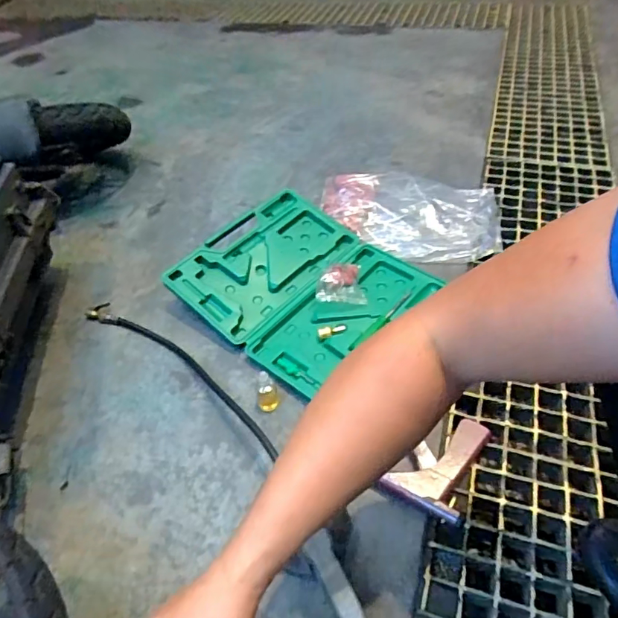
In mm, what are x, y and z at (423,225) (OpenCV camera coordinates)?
(238, -174, 1006)

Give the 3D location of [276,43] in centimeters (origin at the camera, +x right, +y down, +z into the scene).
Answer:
(-13.0, -106.5, 194.0)

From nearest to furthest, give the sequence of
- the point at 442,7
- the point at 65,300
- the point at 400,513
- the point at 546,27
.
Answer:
the point at 400,513, the point at 65,300, the point at 546,27, the point at 442,7

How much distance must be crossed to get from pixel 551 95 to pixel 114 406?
1.57 m

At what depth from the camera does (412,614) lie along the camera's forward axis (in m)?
0.54

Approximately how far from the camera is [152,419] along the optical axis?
0.73m

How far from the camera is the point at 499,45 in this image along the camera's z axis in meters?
1.87

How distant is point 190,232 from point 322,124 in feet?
1.97

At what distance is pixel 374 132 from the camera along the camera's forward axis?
4.498 ft

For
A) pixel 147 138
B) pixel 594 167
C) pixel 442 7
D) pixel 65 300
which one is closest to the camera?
pixel 65 300

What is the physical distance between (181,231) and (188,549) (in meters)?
0.67

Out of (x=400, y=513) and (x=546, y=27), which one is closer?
(x=400, y=513)

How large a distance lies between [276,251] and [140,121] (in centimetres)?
81.5

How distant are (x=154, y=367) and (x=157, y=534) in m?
0.27

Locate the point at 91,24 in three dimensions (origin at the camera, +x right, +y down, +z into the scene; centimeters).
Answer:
(-95.1, -124.8, 211.8)

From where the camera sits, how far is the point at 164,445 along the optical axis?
69.9cm

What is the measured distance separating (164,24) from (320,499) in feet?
7.92

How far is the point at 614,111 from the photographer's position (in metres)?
1.43

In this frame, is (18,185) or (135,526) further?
(18,185)

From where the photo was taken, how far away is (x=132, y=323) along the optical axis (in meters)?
0.87

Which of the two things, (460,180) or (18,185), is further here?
(460,180)

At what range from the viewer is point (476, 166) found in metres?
1.23

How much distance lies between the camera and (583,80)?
160.5 centimetres
